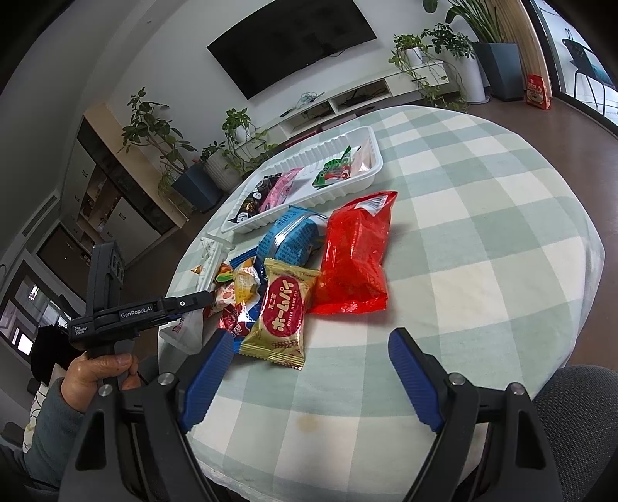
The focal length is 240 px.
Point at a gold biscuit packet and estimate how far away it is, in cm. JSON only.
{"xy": [275, 338], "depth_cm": 17.9}
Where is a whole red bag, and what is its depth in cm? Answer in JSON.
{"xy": [352, 281], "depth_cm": 17.7}
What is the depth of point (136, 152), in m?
2.236
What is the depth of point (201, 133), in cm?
217.5
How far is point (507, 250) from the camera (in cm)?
14.5
